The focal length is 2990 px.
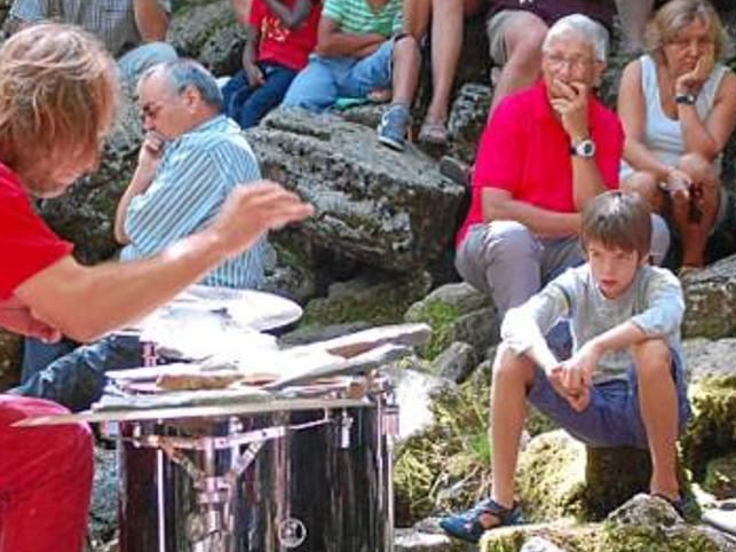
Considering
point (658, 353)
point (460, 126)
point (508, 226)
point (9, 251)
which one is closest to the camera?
point (9, 251)

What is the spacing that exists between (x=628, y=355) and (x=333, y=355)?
7.33ft

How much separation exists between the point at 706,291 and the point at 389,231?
88.9 inches

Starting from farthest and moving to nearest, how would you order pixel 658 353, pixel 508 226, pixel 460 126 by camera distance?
pixel 460 126
pixel 508 226
pixel 658 353

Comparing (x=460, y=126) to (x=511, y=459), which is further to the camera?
(x=460, y=126)

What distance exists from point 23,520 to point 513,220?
4408 millimetres

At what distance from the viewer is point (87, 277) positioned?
654cm

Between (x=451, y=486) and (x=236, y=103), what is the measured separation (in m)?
5.35

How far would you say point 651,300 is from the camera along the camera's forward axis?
9219mm

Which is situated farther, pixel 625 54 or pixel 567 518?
pixel 625 54

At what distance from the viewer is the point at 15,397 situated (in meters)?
7.25

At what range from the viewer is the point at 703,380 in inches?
400

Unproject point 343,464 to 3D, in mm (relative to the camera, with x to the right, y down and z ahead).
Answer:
(-58, 457, 7266)

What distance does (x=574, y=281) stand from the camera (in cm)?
948

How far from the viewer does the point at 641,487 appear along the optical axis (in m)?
9.55

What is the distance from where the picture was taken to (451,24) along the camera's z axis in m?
13.7

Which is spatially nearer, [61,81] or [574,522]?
[61,81]

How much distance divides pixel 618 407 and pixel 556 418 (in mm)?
207

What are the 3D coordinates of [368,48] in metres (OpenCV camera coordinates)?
(0.00, -1.10, 14.42)

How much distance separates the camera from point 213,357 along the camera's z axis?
24.4 ft

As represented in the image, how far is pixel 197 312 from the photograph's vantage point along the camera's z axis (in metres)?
8.14

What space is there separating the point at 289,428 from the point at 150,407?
1.46 feet

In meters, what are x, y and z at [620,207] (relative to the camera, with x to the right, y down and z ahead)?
(0.77, -0.21, 9.15)
